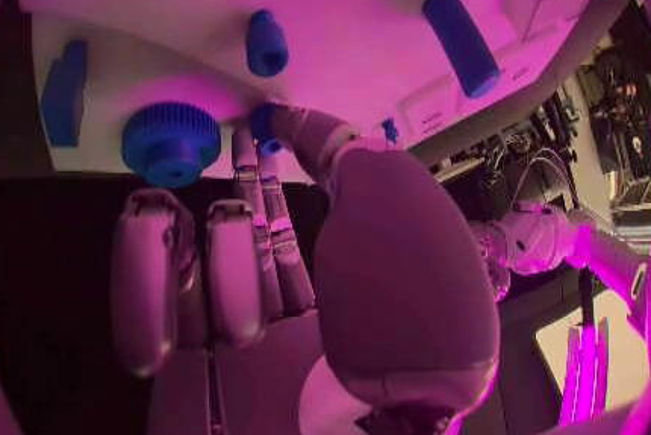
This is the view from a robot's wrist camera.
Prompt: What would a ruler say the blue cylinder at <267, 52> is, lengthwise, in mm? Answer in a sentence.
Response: The overall length of the blue cylinder at <267, 52> works out to 19 mm.

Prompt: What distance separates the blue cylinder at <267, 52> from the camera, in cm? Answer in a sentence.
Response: The depth of the blue cylinder at <267, 52> is 5.2 cm.

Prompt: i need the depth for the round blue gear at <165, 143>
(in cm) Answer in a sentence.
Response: In camera coordinates, the round blue gear at <165, 143> has a depth of 8.4 cm.

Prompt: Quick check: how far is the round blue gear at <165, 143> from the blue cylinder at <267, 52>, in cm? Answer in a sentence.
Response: The real-world distance between the round blue gear at <165, 143> and the blue cylinder at <267, 52> is approximately 7.0 cm.

